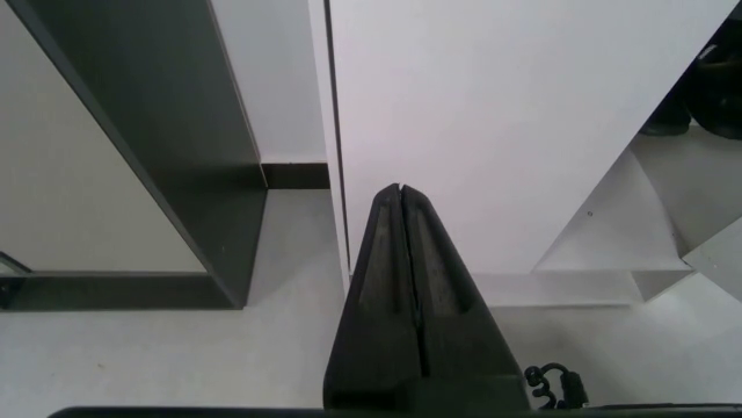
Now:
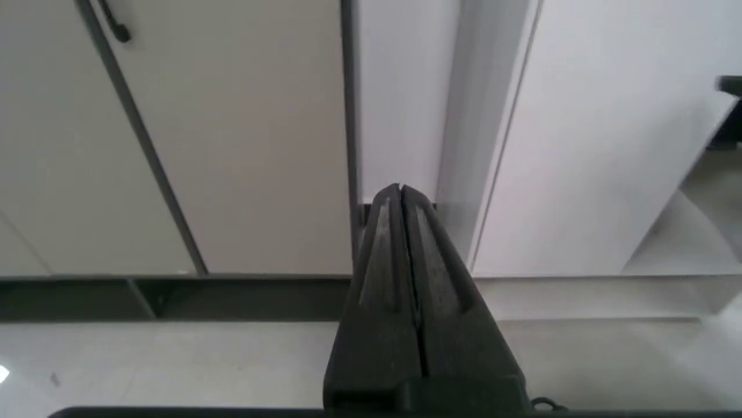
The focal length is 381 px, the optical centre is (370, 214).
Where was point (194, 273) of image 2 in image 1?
[12, 272]
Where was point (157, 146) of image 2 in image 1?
out of view
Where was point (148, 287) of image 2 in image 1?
out of view
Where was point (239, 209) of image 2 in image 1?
[16, 210]
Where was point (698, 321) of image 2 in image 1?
[628, 308]
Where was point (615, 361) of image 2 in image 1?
[524, 357]
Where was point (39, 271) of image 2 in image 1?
out of view
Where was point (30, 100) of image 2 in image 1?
out of view
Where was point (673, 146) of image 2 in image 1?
[584, 138]
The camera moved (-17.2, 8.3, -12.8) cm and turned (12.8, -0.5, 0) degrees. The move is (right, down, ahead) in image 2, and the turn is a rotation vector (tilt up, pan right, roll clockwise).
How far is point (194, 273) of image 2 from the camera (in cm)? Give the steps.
In image 1: (12, 272)
Lens distortion: small
With the camera's turn undone = (12, 272) rotated by (-12.8, 0.5, 0) degrees = (-4, 363)
Parallax in x = -4 - 194 = -198 px
Pixels from centre = -4 - 370 = -374 px
Depth = (focal length * move right - pixels from centre * move ahead) / parallax = (381 * (-17.2) - (-374) * (-12.8)) / (-198) = (-6553.2 - 4787.2) / (-198) = -11340.4 / (-198) = 57.3 cm
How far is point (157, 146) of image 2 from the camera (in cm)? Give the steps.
In image 1: out of view, so can't triangulate
Estimated depth: about 42.7 cm
